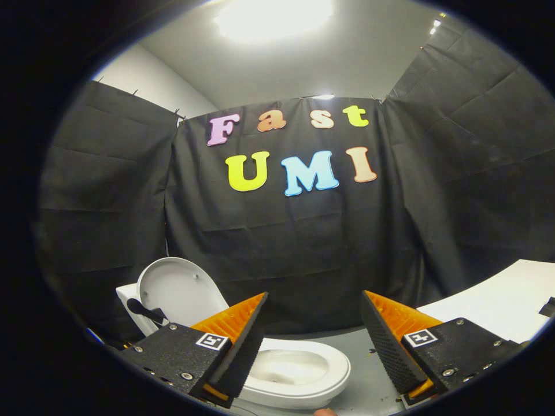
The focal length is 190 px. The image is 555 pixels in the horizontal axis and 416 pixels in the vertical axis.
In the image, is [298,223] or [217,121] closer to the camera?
[298,223]

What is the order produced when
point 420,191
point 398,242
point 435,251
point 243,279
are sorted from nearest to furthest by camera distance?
1. point 435,251
2. point 420,191
3. point 398,242
4. point 243,279

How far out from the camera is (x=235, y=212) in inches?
50.65

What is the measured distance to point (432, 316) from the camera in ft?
0.77

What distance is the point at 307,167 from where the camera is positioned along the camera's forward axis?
1.30 metres

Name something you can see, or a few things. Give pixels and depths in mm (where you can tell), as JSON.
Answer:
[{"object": "tank", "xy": [130, 306]}, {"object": "bowl", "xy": [295, 370]}, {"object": "toilet lid", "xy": [177, 292], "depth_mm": 458}, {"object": "white counter", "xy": [498, 300]}]

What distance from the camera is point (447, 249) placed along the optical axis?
634mm

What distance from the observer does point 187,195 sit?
1272 millimetres

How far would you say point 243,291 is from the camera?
116.6 cm

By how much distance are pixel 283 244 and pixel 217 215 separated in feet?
1.67

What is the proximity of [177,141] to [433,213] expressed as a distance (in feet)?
6.33

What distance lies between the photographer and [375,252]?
1073 mm

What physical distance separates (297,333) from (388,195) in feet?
4.31

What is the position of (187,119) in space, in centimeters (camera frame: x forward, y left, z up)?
(147.9, 91.8, 94.6)

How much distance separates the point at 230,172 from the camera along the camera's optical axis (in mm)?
1378

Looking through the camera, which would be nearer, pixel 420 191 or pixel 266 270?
pixel 420 191

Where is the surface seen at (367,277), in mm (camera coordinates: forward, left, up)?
(1057, -572, -528)

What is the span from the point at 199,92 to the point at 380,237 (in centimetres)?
357.1
